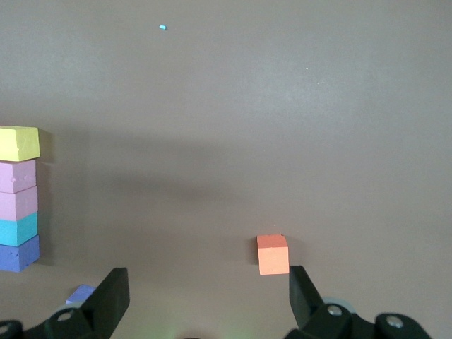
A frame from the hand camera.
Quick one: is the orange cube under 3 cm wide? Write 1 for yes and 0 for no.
0

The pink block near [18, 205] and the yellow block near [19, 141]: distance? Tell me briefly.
Just about 13.3 cm.

